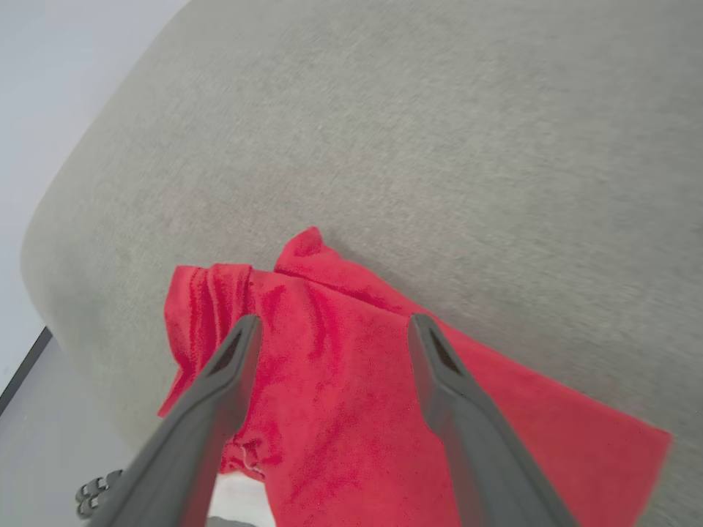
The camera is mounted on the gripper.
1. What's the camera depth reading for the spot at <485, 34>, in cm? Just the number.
25.8
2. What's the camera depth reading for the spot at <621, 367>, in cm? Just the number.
16.2
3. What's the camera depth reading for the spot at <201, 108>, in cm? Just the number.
34.9
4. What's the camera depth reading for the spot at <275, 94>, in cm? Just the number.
31.0
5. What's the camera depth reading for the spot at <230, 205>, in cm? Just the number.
28.1
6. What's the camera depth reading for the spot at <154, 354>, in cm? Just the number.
27.5
